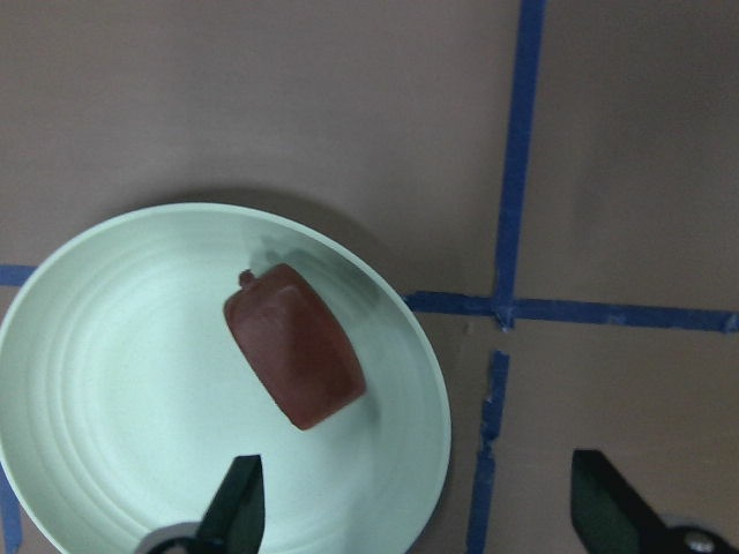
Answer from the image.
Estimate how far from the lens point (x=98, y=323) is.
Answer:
Depth: 9.6 inches.
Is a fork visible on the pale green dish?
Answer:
No, there is no fork.
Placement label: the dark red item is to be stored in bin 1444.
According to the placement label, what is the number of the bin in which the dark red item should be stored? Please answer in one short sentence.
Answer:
The item should be stored in bin 1444.
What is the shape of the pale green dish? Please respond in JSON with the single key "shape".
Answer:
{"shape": "round"}
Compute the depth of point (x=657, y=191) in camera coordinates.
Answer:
Its depth is about 9.2 inches.
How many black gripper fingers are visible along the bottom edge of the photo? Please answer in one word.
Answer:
Two
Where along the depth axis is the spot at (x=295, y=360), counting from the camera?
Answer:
Roughly 8.1 inches.
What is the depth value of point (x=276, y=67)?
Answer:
8.8 inches.
